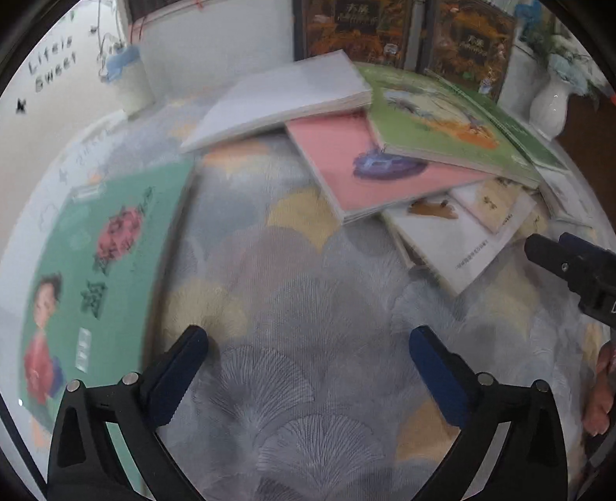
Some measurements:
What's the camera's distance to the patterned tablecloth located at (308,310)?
11.3 cm
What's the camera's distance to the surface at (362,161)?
13.8 cm
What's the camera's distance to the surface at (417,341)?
9.4 cm
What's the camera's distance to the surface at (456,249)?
11.7 cm
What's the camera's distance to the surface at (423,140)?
14.0 cm
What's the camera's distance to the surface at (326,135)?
15.4 cm
